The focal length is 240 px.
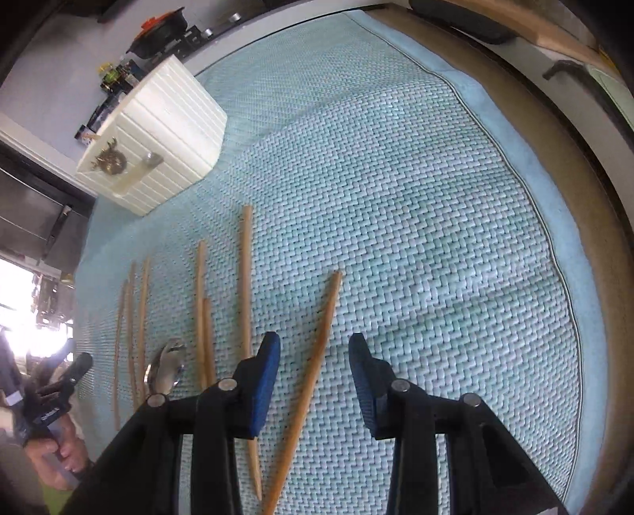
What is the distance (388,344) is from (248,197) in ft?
0.534

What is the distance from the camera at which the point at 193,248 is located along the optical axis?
211mm

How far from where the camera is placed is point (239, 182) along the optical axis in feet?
0.706

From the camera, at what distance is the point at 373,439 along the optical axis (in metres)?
0.119

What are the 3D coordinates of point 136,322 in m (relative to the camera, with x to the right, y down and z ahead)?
(-0.202, 0.055, 0.221)

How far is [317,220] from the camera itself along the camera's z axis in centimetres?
17.2

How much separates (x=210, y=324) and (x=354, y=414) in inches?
4.94

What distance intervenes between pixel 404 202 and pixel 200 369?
197 millimetres

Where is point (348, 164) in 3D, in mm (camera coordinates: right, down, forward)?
(28, -87, 178)

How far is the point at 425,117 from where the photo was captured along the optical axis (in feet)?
0.536

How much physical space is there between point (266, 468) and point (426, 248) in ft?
0.621

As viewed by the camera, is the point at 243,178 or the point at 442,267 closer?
the point at 442,267

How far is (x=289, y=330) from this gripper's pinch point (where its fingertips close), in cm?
3.3

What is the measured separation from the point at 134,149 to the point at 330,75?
0.780 ft

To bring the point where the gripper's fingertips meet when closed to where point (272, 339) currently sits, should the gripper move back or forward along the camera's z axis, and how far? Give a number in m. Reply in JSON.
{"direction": "back", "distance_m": 0.020}

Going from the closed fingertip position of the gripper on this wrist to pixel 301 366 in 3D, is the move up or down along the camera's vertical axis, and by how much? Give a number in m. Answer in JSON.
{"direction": "down", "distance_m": 0.022}

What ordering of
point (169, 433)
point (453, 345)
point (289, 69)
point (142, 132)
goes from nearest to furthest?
point (169, 433), point (453, 345), point (142, 132), point (289, 69)

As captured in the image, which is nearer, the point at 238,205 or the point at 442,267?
the point at 442,267

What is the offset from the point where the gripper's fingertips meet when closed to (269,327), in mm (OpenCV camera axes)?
(-31, 0, 33)

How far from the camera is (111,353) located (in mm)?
235

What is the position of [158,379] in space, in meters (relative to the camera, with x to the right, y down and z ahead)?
(-0.146, 0.100, 0.180)

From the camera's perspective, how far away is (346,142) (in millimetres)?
183

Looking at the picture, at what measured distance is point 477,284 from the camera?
0.122 m

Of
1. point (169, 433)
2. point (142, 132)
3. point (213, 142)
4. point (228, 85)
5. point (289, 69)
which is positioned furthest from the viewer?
point (228, 85)

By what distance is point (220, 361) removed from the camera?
168mm

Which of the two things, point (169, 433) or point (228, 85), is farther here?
point (228, 85)

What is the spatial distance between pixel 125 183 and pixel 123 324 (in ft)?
0.562
